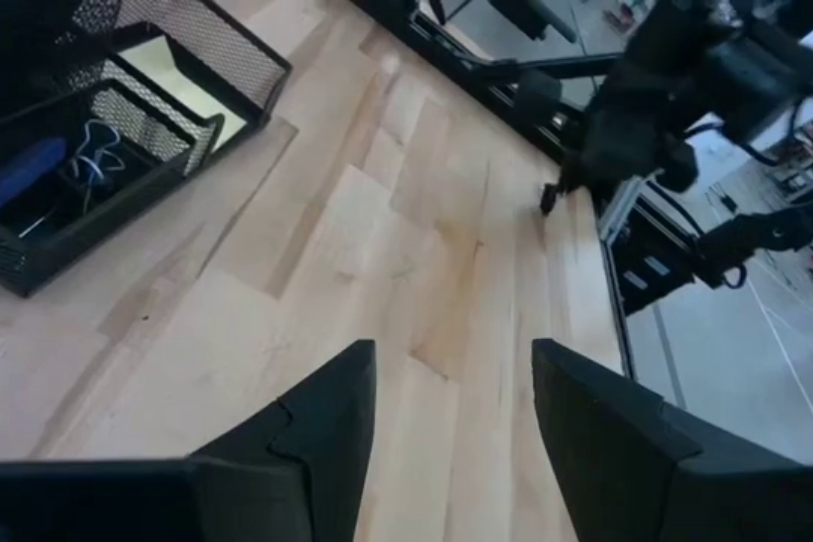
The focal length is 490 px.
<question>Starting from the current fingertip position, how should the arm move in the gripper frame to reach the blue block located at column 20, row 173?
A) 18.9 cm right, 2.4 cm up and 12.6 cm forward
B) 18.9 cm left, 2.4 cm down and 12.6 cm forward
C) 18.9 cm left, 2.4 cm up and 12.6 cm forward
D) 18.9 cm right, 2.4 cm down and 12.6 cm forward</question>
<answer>C</answer>
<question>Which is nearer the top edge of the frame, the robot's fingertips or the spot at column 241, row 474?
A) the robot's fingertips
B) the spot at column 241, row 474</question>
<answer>A</answer>
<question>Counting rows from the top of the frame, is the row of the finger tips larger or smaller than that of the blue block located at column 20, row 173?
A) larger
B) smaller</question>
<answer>A</answer>
